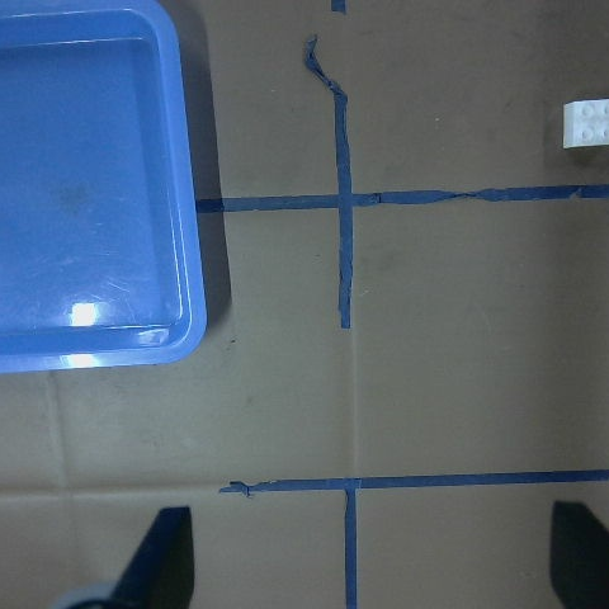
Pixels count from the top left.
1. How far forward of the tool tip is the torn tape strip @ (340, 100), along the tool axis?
30.0 centimeters
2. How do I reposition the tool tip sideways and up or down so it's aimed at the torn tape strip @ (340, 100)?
left by 0.1 centimeters / up by 17.7 centimeters
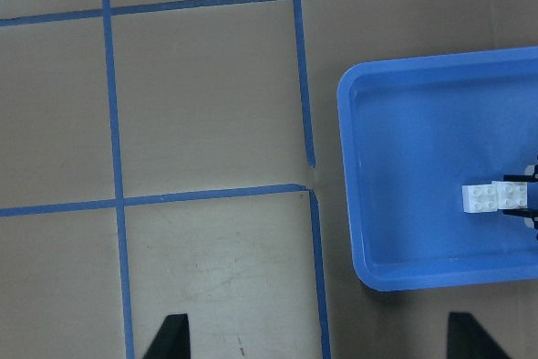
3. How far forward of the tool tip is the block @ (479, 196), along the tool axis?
33.9 centimeters
